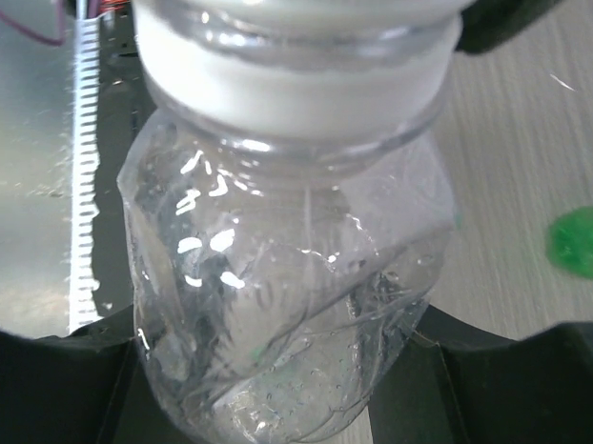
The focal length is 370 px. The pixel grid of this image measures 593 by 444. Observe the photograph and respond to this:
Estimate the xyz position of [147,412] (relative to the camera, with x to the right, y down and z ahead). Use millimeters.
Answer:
(-30, 38, 73)

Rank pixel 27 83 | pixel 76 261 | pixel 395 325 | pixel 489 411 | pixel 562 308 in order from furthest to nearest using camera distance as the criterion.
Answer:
pixel 27 83
pixel 76 261
pixel 562 308
pixel 395 325
pixel 489 411

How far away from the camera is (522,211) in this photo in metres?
0.341

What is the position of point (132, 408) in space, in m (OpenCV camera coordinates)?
(-0.030, 0.034, 0.067)

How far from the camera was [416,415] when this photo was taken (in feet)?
0.235

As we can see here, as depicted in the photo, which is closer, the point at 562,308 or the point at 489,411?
the point at 489,411

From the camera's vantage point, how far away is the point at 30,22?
42.8 cm

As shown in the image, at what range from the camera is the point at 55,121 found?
40.3 cm

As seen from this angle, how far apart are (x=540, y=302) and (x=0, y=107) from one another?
588 mm

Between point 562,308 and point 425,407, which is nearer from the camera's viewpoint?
point 425,407

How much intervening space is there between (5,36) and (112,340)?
0.527 meters

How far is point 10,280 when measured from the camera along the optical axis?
37.9 cm

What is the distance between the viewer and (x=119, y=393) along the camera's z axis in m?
0.062

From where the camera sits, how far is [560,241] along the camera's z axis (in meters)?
0.309

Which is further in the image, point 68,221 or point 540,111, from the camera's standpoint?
point 68,221

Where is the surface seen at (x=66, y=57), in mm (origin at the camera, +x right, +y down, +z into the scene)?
(-260, -185, 415)

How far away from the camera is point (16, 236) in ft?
1.266

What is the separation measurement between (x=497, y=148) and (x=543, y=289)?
135 millimetres

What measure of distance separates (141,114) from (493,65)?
1.191 feet

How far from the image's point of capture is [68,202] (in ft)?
1.267

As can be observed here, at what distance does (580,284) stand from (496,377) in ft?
1.178

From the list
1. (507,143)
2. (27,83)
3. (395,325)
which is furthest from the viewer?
(27,83)

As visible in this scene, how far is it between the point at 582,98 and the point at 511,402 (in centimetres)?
41.7
